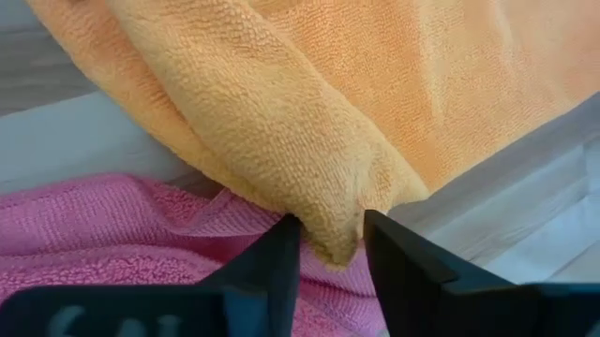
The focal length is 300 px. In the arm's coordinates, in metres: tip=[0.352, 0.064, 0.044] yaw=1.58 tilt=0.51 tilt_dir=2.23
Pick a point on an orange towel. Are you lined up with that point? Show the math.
Orange towel: at (309, 123)
Going straight down, the gripper lands at: (330, 224)
Gap right in the image ≈ -0.006 m
Gap up in the image ≈ 0.036 m
Image right, in the arm's axes = (cos(yaw), sin(yaw)) = (cos(1.58), sin(1.58)) = (-0.009, 1.000)
Image up, in the arm's axes = (-sin(yaw), cos(yaw)) = (-1.000, -0.009)
Move = gap right * image right + gap up * image up = -0.006 * (-0.009, 1.000) + 0.036 * (-1.000, -0.009) = (-0.036, -0.006) m
Target = tip + move = (0.352, 0.064) + (-0.036, -0.006) = (0.316, 0.058) m
Length of the move = sqrt((-0.036)^2 + (-0.006)^2) = 0.036 m
Lined up (within 0.02 m)? 0.036 >= 0.02, so no
